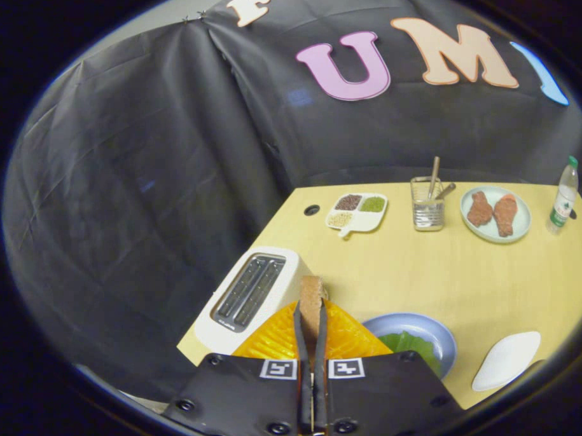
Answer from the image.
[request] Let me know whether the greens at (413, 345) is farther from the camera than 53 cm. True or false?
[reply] False
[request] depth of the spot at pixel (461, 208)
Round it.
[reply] 38 cm
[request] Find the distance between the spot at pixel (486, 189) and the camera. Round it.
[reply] 37 cm
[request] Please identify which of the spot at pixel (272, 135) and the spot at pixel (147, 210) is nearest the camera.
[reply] The spot at pixel (147, 210)
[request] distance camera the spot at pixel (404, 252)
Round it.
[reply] 40 cm
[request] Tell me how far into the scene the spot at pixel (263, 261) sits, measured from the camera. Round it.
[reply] 31 cm
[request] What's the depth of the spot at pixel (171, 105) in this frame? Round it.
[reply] 57 cm
